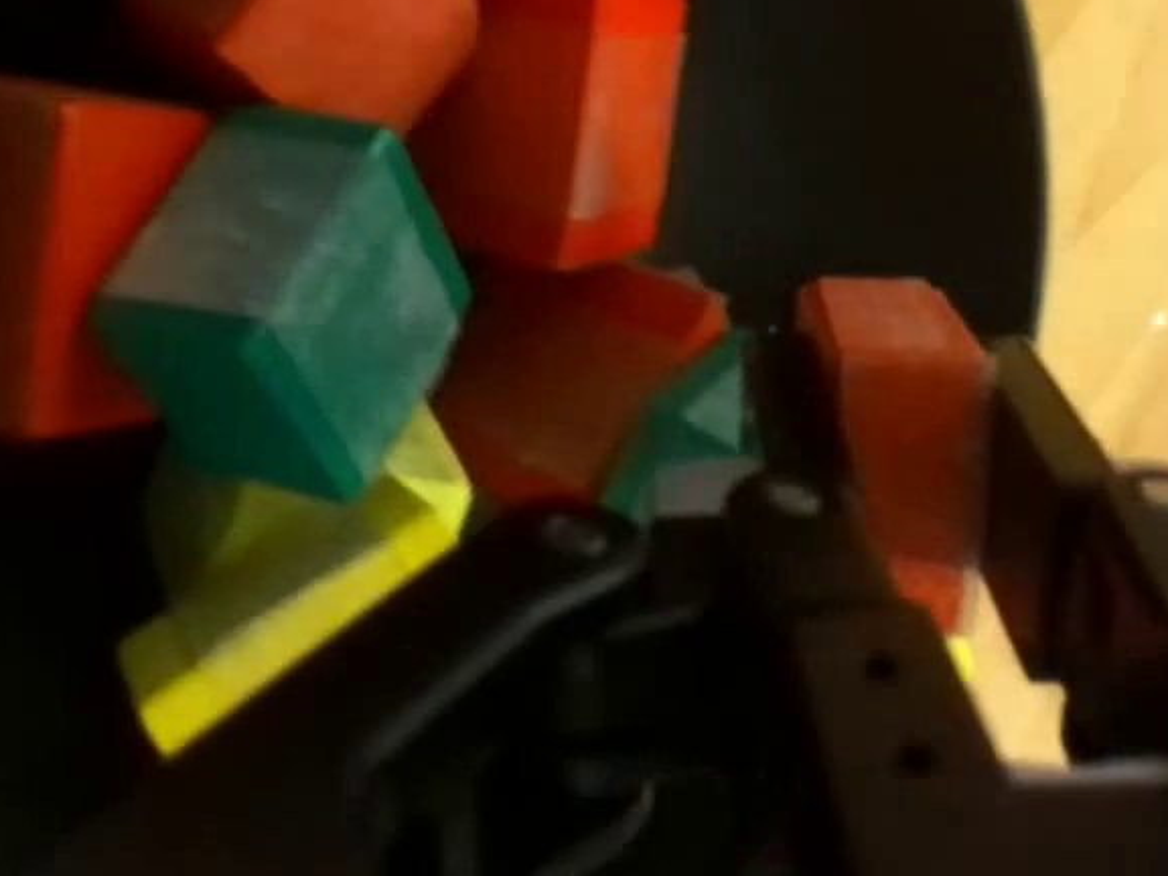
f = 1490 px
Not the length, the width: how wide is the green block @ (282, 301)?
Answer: I'd say 3.7 centimeters.
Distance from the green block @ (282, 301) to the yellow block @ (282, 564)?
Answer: It comes to 3.9 centimeters.
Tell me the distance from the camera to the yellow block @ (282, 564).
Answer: Maybe 18.0 centimeters.
